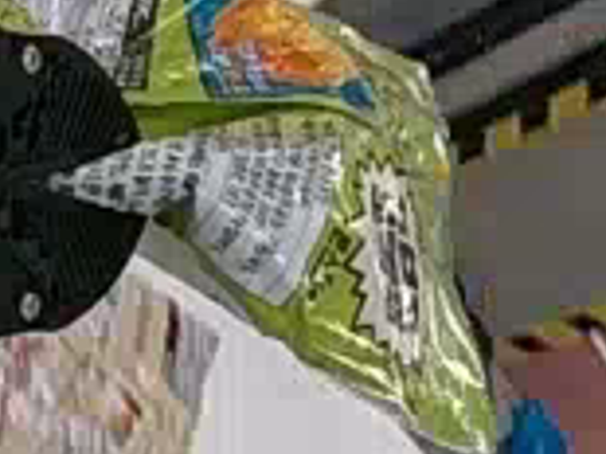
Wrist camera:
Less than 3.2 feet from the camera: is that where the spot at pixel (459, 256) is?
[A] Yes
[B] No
[B] No
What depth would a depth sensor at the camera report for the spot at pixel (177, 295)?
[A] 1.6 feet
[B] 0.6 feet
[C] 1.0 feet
[A] 1.6 feet
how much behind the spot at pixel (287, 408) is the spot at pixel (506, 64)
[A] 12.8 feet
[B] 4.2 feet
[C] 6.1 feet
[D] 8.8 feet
[C] 6.1 feet
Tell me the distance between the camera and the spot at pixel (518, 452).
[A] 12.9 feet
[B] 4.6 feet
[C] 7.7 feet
[C] 7.7 feet
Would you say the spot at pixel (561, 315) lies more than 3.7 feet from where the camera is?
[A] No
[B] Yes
[B] Yes
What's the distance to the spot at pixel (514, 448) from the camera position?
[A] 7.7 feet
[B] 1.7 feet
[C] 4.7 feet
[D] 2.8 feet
[A] 7.7 feet
